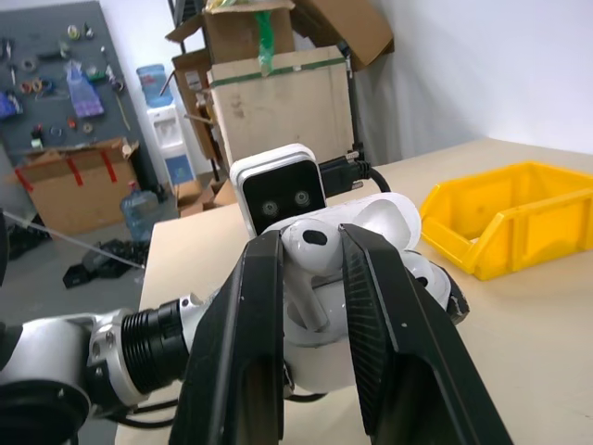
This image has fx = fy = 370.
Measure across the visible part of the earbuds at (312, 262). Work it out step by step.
Real span ≈ 3.3 cm
Edge pixels: (310, 218), (316, 331)
Apparent span = √((316 - 310)² + (331 - 218)²) = 113 px
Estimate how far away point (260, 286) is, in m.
0.069
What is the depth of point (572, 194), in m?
0.342
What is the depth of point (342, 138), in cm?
118.2
